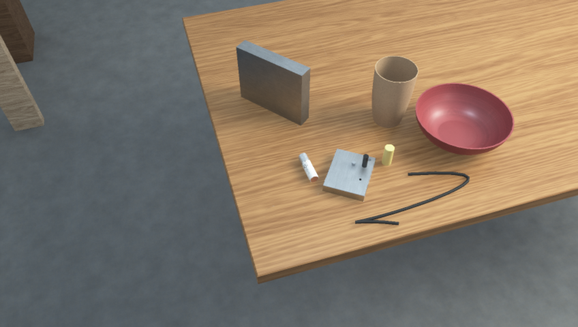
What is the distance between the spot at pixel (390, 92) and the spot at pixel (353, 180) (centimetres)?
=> 19
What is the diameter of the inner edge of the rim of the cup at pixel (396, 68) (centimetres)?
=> 8
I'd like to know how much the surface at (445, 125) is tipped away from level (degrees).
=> 1
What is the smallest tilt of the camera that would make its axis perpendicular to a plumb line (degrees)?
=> 49
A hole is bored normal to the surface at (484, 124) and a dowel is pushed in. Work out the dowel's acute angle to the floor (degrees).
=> 56
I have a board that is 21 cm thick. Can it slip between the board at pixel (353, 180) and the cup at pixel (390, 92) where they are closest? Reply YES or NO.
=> NO
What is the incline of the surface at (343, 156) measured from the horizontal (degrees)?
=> 0
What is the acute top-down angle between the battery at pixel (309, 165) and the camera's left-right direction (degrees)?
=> 70
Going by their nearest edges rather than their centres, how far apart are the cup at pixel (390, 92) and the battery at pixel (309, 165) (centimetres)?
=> 18
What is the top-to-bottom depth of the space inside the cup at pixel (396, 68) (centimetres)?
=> 13
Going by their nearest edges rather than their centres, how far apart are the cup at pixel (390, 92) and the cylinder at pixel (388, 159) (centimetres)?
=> 8
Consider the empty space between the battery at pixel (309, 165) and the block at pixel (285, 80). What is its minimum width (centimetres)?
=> 9
